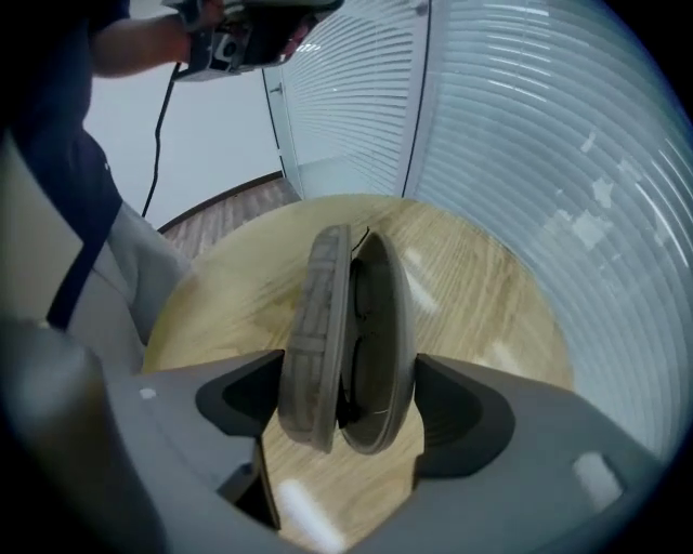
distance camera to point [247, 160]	169.9 cm
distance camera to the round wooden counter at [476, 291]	17.4 cm
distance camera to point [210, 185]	167.1 cm
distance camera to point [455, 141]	22.8 cm
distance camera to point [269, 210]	162.3 cm
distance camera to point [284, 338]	15.2 cm
